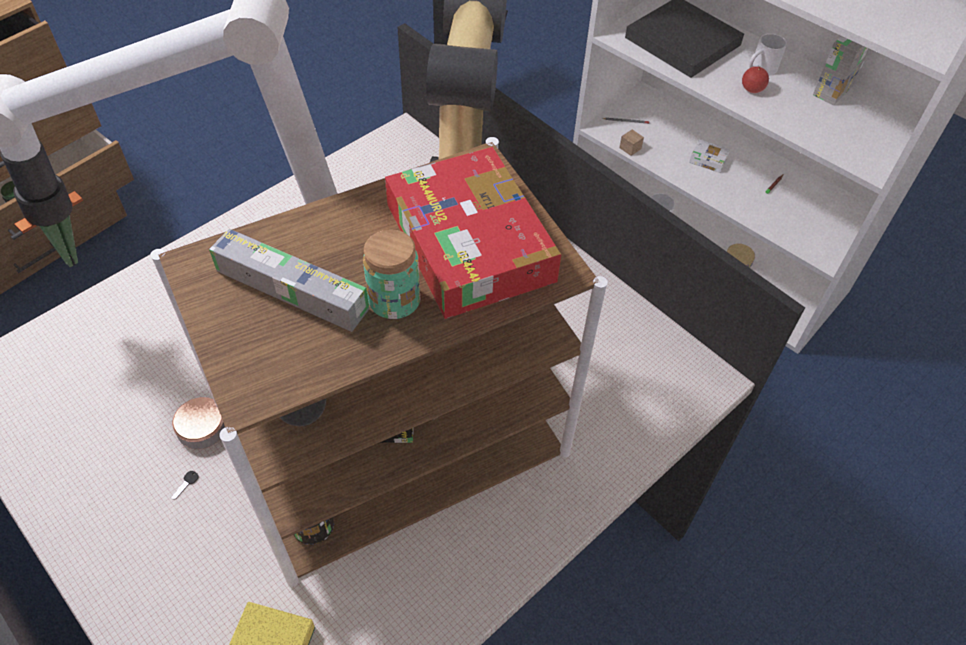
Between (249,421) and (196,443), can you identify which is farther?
(196,443)

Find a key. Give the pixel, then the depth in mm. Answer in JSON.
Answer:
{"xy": [187, 481], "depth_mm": 1389}

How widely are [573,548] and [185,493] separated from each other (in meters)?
0.629

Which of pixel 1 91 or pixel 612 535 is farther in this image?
pixel 612 535

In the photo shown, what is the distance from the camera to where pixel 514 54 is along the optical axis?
322.5 cm

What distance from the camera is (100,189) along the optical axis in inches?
90.00

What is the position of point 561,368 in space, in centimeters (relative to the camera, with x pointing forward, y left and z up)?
(154.0, -14.1, -8.4)

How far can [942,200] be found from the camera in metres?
2.812

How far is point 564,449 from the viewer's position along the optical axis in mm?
1414

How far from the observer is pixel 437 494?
4.528ft

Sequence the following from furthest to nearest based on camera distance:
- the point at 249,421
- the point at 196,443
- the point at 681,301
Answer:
the point at 681,301
the point at 196,443
the point at 249,421

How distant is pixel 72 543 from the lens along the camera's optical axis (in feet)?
4.351

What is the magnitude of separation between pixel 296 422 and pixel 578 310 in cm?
70.0

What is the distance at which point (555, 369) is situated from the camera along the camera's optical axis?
153.9 cm

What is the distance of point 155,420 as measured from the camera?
1.459m

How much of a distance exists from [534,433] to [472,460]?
11.6 cm

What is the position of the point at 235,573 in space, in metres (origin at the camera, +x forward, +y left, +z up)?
(1.303, 0.377, -0.383)

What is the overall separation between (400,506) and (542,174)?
70.5 centimetres
